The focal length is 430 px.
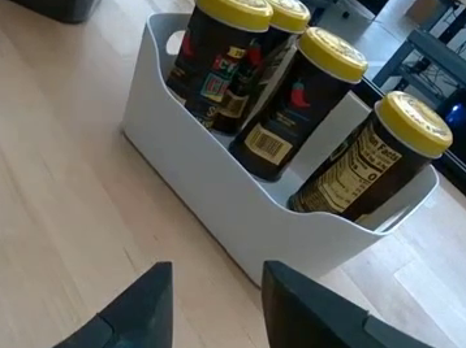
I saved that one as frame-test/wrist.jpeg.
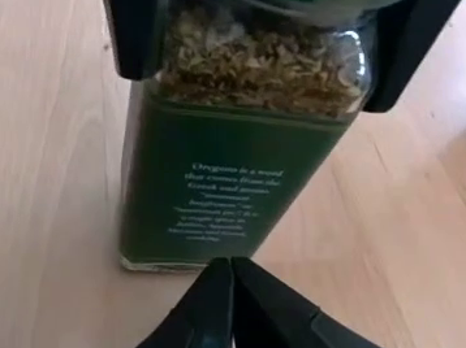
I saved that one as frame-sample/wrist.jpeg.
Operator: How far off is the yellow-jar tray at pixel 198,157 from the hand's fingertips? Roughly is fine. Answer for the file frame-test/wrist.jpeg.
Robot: Approx. 6 inches.
